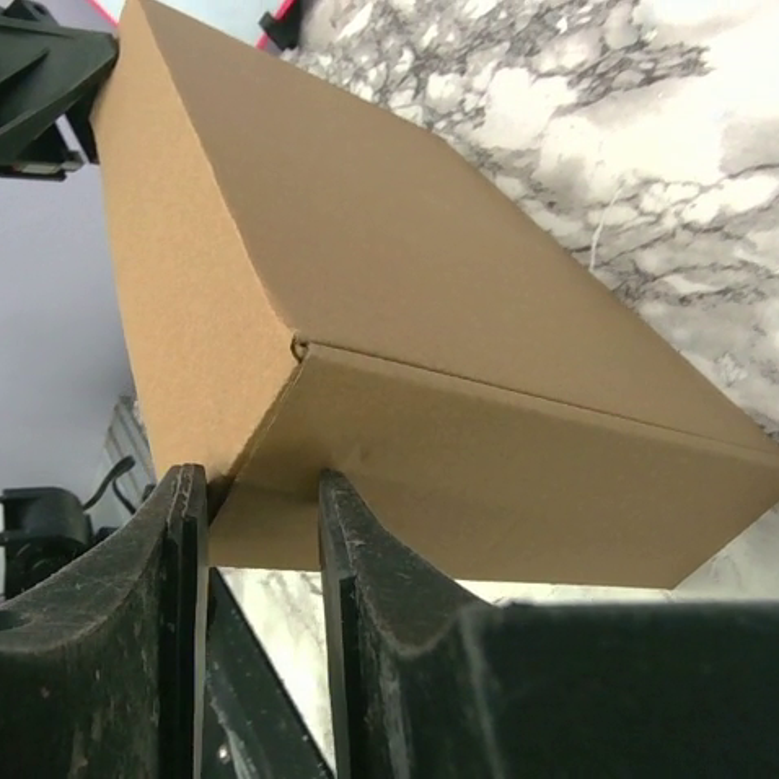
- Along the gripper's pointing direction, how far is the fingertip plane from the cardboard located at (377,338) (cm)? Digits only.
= 1.3
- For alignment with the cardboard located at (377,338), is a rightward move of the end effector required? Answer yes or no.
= yes
